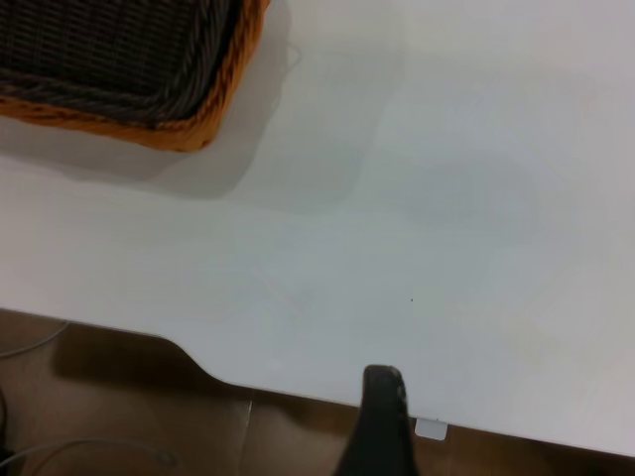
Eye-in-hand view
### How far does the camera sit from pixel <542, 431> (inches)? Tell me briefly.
16.8 inches from the camera.

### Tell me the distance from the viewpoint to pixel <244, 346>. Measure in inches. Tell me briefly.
Around 17.5 inches.

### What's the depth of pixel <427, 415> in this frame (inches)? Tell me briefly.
4.0 inches or so.

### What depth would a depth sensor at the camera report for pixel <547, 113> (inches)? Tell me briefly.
19.1 inches from the camera.

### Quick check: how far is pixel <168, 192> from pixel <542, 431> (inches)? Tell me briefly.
Estimated: 12.9 inches.

